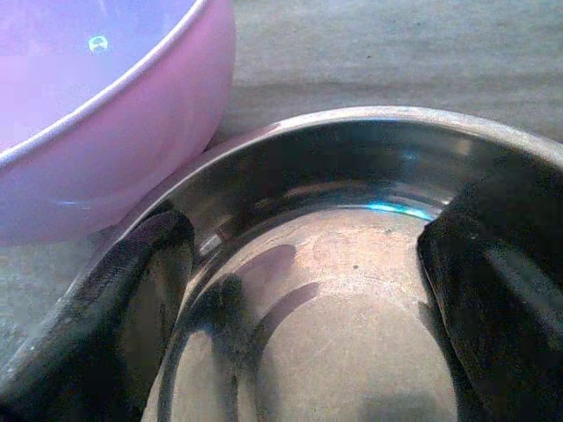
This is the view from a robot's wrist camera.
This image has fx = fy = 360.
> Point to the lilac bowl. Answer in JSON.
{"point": [98, 115]}
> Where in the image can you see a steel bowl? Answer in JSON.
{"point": [334, 291]}
